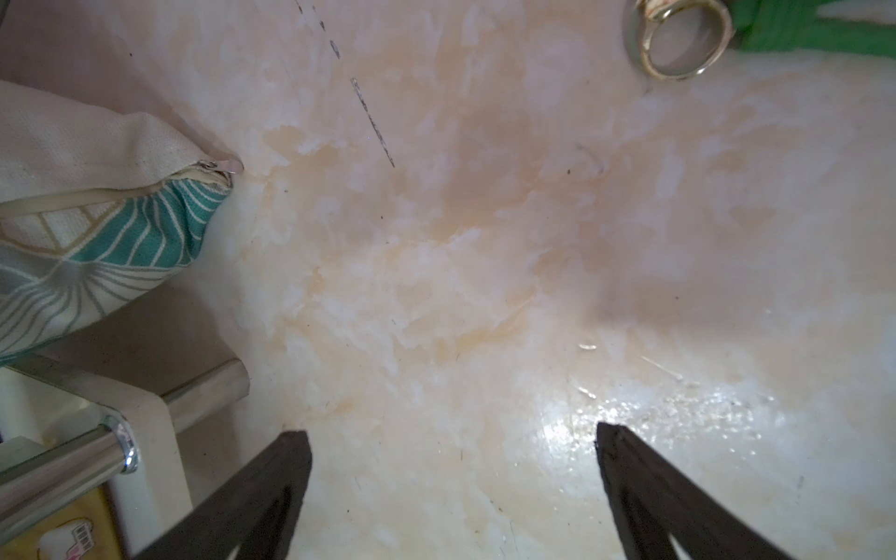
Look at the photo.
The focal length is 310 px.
Query: Tell me the along-axis distance from the gripper's tips to the green strap. Measure in inches.
Result: 1.9 in.
Query: The green strap, relative to the gripper: left side or right side?
Result: Right.
Query: Looking through the wrist camera, do I go up or down to face the green strap head-on?
Result: Up.
